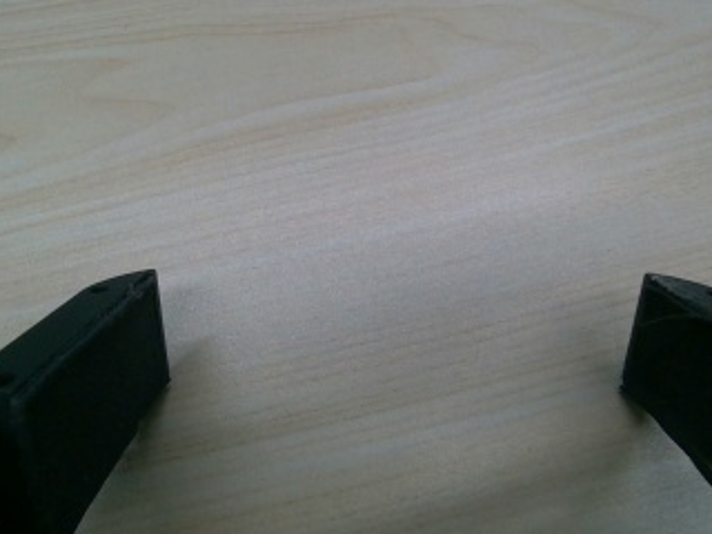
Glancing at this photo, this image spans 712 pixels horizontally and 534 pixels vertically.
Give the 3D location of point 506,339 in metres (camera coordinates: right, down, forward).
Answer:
(0.032, 0.016, 0.105)

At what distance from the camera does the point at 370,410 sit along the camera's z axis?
98mm

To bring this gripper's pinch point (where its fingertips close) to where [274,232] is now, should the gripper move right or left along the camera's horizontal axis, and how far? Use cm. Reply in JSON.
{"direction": "left", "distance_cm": 2.8}

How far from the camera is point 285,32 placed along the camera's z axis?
145 millimetres

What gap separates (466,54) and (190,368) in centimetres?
11.4

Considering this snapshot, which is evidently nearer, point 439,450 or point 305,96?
point 439,450

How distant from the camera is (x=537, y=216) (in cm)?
11.7

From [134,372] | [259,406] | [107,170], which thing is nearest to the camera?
[134,372]

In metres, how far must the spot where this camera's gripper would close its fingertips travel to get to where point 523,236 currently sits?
0.03

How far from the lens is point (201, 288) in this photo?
0.359ft

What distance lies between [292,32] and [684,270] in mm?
123

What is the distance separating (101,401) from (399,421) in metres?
0.06

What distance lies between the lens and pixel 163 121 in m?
0.13

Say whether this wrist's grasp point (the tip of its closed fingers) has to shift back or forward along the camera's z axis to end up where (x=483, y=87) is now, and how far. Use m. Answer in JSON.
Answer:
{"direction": "forward", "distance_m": 0.021}

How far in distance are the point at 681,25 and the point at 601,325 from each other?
0.349 feet

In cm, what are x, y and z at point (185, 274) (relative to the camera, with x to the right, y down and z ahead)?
(-3.9, 0.2, 11.1)

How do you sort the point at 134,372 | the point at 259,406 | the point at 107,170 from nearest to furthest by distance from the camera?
the point at 134,372
the point at 259,406
the point at 107,170

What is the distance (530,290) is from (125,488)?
0.307ft

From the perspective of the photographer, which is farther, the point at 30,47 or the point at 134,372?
the point at 30,47

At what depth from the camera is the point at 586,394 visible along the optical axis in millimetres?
100

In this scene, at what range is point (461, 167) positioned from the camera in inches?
4.83

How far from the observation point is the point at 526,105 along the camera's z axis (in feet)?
0.43

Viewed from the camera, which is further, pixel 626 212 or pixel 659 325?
pixel 626 212

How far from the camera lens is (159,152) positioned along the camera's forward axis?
12.5 cm

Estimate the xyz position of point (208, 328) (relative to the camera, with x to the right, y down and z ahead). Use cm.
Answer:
(-3.3, 1.3, 10.6)

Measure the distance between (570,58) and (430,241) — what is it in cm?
7.5

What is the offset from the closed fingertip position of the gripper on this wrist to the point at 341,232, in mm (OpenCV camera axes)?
(-12, -16, 2)
